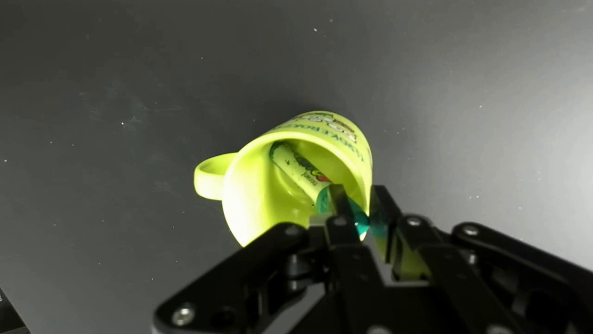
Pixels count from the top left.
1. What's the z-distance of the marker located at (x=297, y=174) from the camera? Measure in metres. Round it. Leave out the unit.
0.22
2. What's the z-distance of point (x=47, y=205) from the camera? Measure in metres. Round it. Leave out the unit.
0.37
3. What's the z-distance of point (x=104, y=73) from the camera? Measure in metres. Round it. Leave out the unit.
0.31
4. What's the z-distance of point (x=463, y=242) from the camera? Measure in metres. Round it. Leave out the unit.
0.12
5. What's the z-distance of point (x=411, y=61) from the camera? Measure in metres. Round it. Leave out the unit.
0.25
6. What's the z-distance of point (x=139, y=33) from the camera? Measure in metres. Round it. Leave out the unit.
0.29
